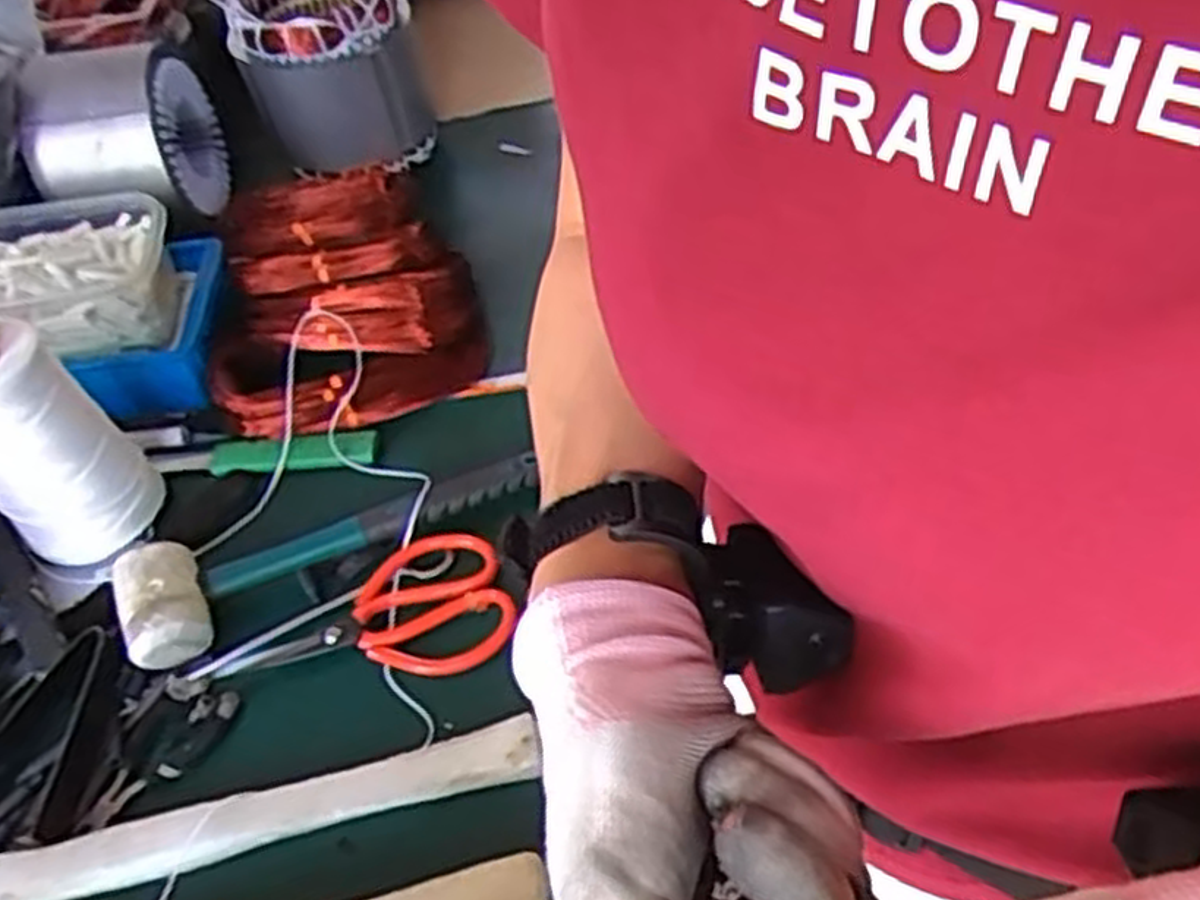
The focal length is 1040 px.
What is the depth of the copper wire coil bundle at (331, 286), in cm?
87.8
